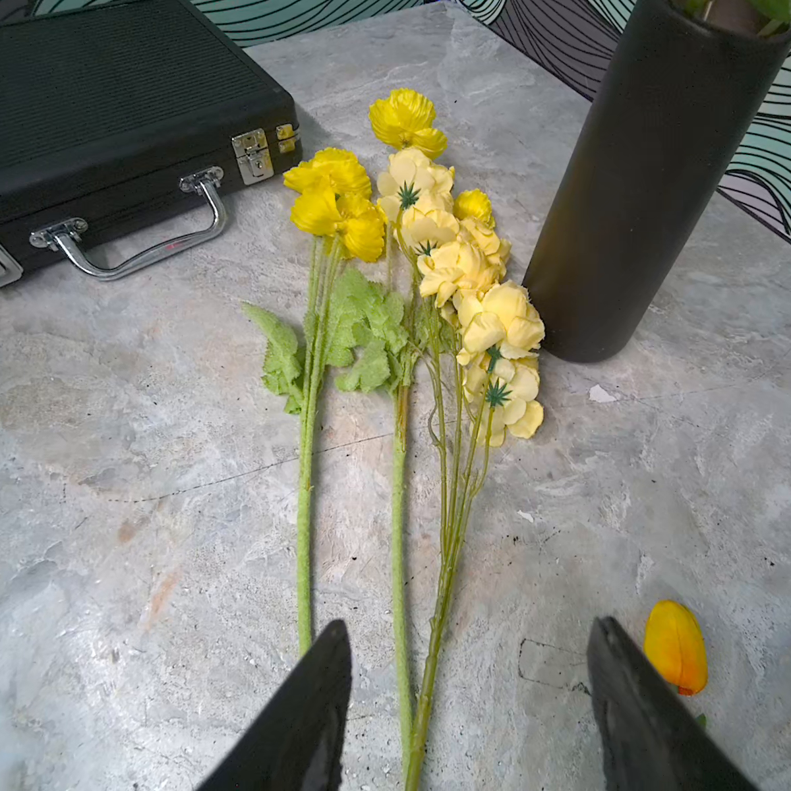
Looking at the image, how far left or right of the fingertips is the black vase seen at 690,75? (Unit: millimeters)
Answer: About 102 millimeters right.
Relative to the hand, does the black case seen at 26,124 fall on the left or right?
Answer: My answer: left.
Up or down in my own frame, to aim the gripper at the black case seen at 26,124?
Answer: Shift up.
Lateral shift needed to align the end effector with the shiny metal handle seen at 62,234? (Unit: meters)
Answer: Probably 0.289 meters left.
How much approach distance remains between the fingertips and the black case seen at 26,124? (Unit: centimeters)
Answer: Roughly 29.6 centimeters.
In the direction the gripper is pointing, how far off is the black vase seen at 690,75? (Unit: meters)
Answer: Approx. 0.180 meters.
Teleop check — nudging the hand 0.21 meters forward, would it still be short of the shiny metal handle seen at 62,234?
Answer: yes
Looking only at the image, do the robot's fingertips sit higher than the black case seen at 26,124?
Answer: No.
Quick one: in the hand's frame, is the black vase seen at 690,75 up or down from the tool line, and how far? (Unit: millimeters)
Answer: Shift 118 millimeters up.
